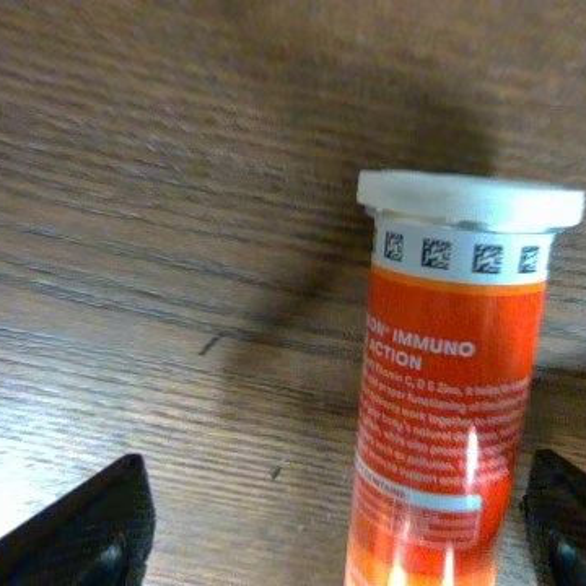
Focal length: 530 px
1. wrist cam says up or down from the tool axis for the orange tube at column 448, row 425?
In the picture, up.
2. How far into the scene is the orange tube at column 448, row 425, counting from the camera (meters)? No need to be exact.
Estimated at 0.08 meters.
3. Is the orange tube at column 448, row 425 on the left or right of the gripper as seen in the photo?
right
